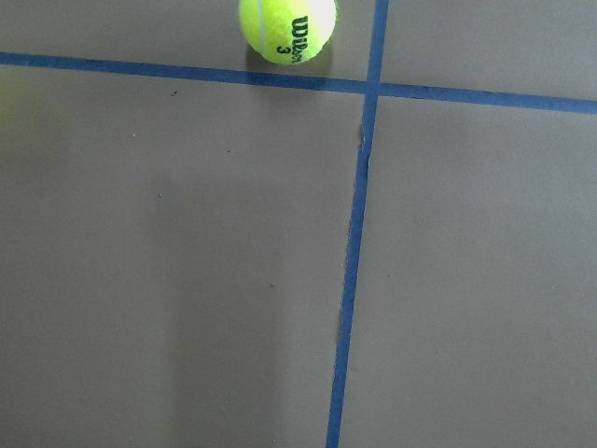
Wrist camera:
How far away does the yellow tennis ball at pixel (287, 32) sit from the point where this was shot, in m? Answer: 0.288
